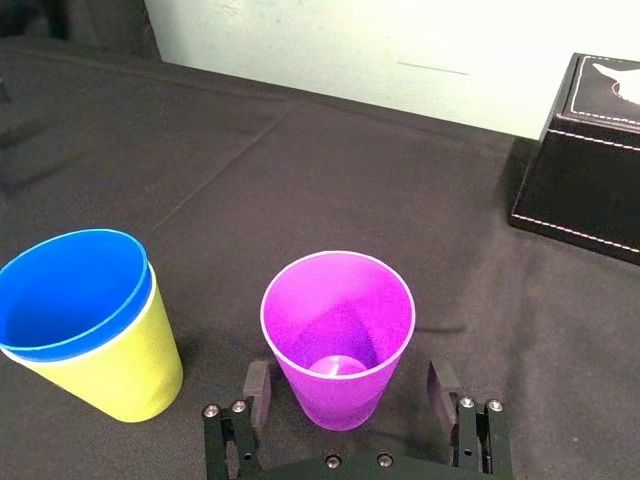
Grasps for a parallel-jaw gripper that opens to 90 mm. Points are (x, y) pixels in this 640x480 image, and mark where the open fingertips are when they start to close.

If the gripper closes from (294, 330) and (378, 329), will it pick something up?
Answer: No

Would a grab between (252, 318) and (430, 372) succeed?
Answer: Yes

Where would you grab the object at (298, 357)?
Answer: [[245, 343], [428, 346]]

